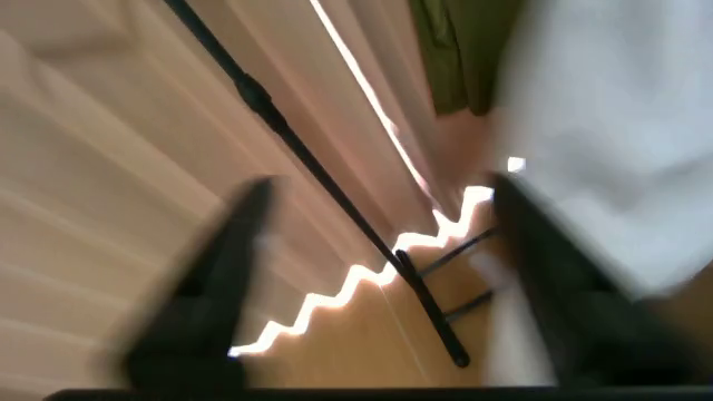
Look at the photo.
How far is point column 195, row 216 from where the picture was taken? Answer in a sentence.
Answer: The distance from the camera to point column 195, row 216 is 87.2 centimeters.
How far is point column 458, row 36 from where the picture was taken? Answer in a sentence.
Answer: The distance from the camera to point column 458, row 36 is 67.4 centimeters.
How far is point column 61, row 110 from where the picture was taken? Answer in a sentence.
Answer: The distance from the camera to point column 61, row 110 is 60.1 centimeters.
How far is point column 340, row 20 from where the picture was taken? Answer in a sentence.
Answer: The distance from the camera to point column 340, row 20 is 63.5 centimeters.
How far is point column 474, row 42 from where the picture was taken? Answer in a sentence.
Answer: The distance from the camera to point column 474, row 42 is 67.6 centimeters.
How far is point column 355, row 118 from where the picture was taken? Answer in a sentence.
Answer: The distance from the camera to point column 355, row 118 is 80.8 centimeters.
